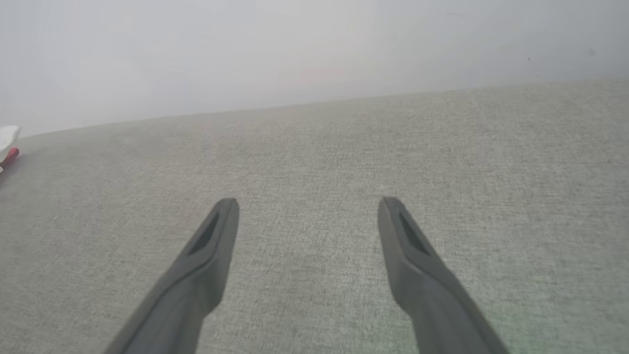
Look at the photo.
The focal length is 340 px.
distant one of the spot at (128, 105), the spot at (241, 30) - the spot at (128, 105)
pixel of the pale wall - (300, 2)
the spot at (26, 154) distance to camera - 15.1 inches
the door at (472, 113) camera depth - no door in this image
